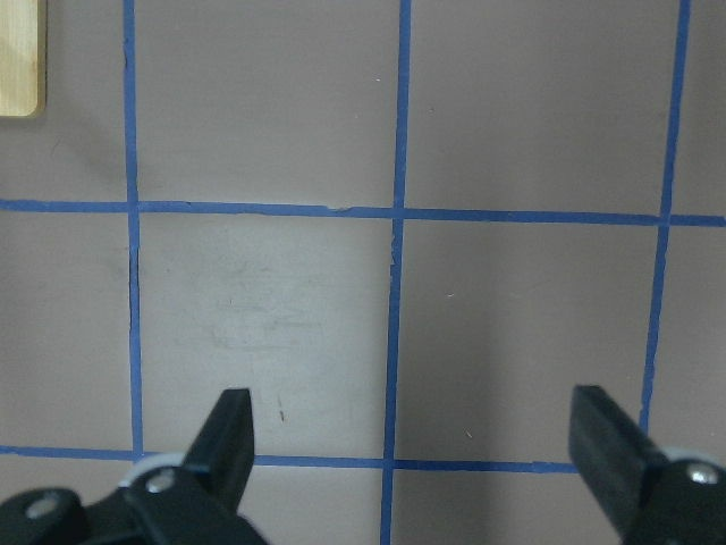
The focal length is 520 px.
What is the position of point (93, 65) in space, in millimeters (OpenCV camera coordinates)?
(-244, -183, 465)

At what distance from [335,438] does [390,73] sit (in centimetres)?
33.6

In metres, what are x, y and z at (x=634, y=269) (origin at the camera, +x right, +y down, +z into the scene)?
(0.243, -0.002, 0.478)

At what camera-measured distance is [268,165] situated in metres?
0.472

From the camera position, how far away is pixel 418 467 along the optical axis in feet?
1.604

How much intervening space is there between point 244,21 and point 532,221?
1.024 ft

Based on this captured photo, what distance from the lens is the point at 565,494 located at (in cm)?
48.9

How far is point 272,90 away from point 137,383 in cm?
29.4

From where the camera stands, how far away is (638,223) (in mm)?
476

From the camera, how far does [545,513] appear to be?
49.0 cm

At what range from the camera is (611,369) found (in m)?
0.483

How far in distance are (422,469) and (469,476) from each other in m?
0.044

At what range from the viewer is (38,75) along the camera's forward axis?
455 mm

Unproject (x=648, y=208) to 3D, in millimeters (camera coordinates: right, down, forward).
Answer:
(254, -57, 475)

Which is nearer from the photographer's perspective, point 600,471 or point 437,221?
point 600,471

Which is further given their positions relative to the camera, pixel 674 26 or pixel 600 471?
pixel 674 26

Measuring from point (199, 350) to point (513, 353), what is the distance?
289 mm

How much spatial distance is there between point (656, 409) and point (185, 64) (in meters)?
0.530

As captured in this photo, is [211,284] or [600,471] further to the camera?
[211,284]

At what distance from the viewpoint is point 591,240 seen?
47.6 cm

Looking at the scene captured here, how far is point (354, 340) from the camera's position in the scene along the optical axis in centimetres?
48.2
